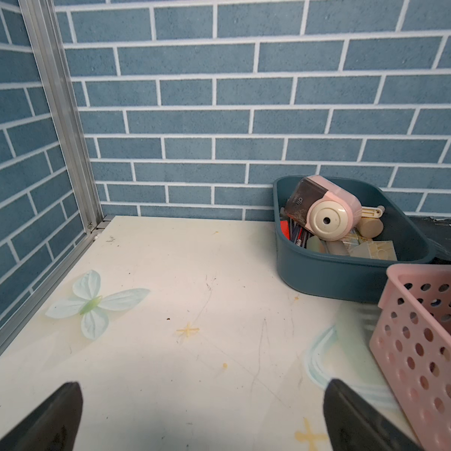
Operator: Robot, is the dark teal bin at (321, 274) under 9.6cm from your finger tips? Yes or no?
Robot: No
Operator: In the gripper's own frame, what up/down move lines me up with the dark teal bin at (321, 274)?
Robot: Down by 7.1cm
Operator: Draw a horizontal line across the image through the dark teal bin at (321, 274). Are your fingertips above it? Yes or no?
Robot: No
